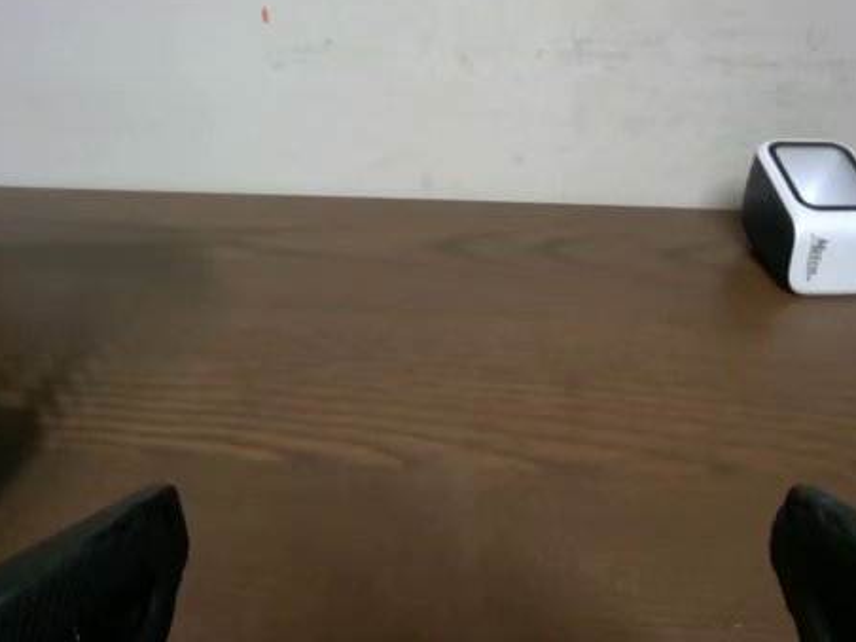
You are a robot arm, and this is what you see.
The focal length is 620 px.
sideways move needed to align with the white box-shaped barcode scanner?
right 24.8 cm
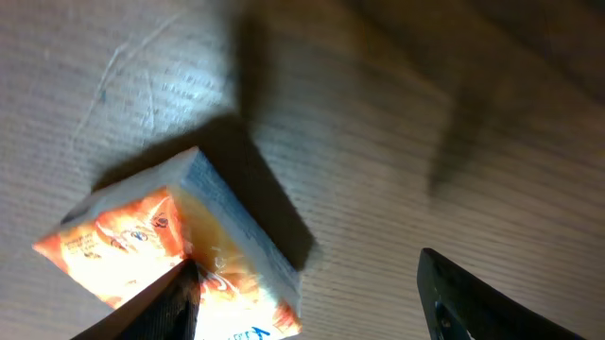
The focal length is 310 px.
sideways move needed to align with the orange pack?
left 3.6 cm
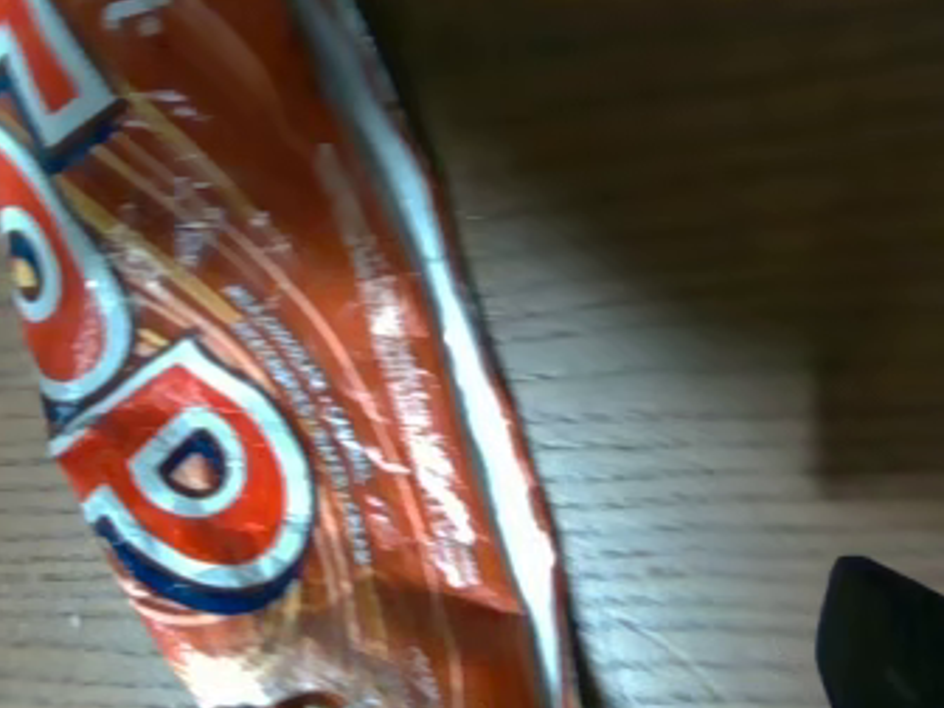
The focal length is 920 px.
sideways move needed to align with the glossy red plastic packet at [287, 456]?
left 0.6 cm
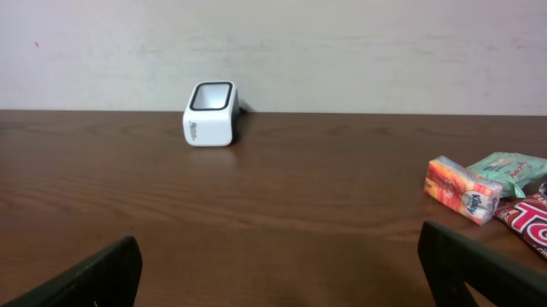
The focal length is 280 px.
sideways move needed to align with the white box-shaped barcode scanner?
left 10.2 cm
